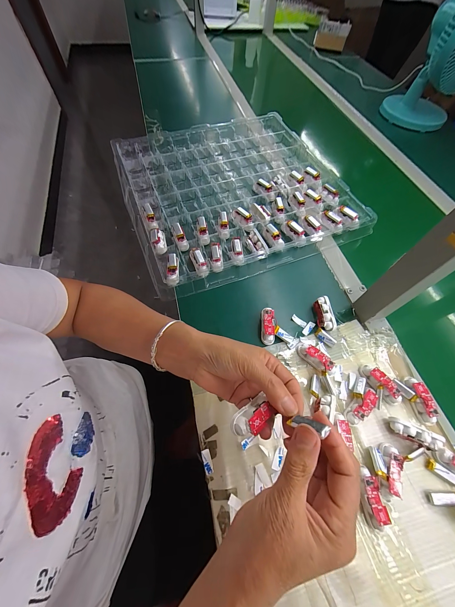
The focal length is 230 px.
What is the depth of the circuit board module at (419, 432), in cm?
29.9
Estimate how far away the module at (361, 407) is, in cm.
31.4
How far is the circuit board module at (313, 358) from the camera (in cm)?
34.5
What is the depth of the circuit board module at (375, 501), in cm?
26.8
